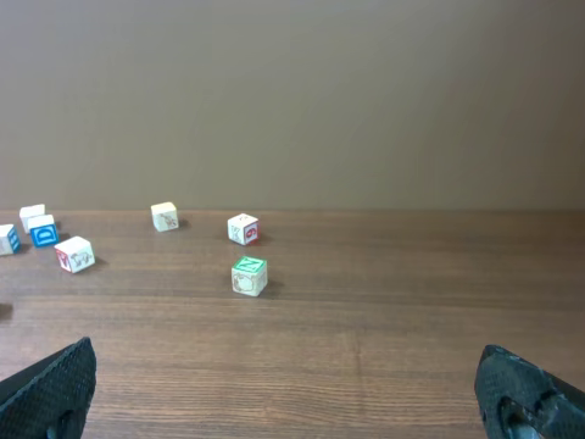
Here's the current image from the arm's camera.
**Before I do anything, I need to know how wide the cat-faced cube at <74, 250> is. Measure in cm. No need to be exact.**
Maybe 4 centimeters.

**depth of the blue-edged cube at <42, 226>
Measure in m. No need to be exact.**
Maybe 0.52 meters.

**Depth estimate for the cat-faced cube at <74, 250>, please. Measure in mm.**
Close to 460 millimeters.

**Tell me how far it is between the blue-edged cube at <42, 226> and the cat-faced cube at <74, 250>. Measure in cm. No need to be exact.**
10 centimeters

